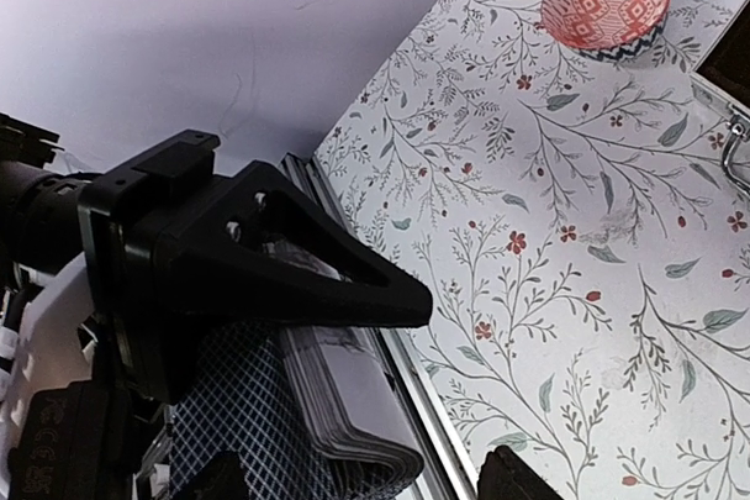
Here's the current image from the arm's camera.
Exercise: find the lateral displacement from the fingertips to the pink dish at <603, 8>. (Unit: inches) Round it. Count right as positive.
9
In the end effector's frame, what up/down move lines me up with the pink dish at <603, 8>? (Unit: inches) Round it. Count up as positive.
7
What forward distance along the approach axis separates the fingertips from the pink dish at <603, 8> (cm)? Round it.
30
